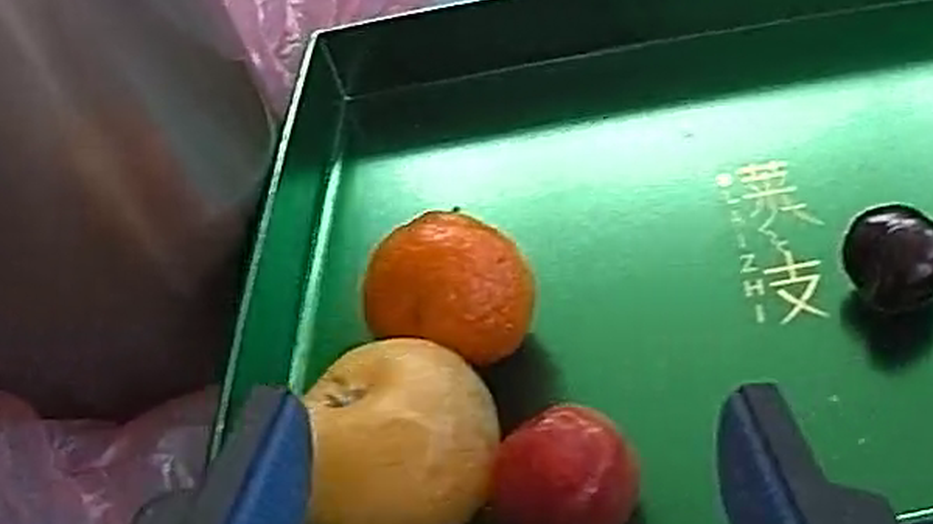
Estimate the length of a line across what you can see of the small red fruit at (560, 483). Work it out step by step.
Real size ≈ 3.4 cm
Endpoints: (491, 468), (640, 501)
Size in the image = sqrt((640 - 491)^2 + (501 - 468)^2) = 153 px
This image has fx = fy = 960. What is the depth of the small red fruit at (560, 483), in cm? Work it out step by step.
Depth = focal length * real size / size in the image = 960 * 3.4 / 153 = 21.3 cm
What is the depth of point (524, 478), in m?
0.201
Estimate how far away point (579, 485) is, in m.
0.198
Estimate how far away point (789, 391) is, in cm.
23.2
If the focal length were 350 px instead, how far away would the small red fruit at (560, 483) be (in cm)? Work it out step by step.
Depth = focal length * real size / size in the image = 350 * 3.4 / 153 = 7.8 cm
